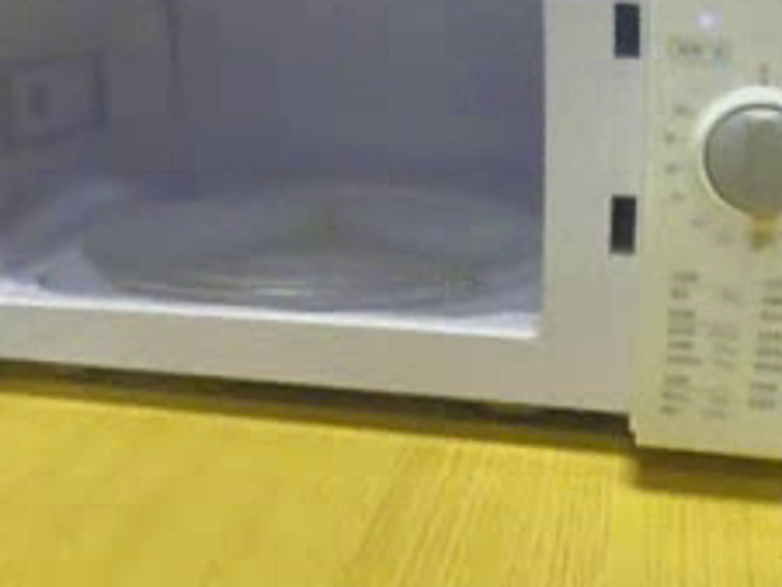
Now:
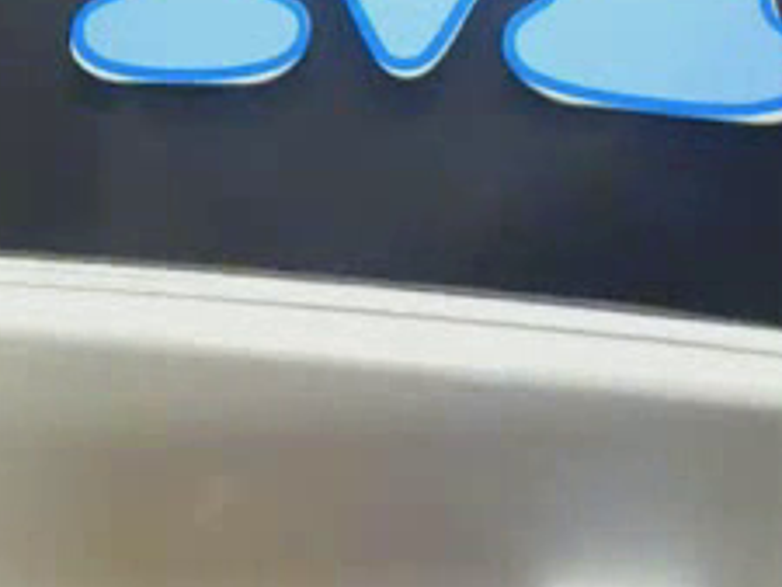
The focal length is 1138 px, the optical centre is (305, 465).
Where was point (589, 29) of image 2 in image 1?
out of view
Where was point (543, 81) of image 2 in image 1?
out of view
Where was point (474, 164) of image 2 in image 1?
out of view
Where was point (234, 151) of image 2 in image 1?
out of view
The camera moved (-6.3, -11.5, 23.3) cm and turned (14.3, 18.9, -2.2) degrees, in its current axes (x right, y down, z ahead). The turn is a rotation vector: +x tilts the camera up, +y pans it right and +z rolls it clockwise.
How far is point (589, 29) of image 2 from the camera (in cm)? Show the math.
In image 1: out of view, so can't triangulate
Estimated depth ≈ 46.2 cm
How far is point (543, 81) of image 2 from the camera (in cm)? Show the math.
In image 1: out of view, so can't triangulate
Estimated depth ≈ 46.8 cm
